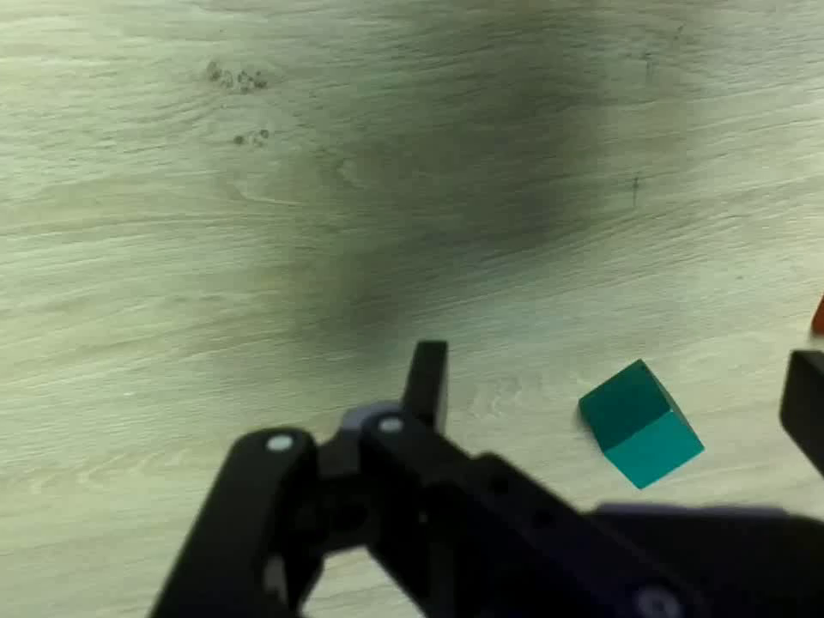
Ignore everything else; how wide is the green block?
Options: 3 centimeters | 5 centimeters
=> 5 centimeters
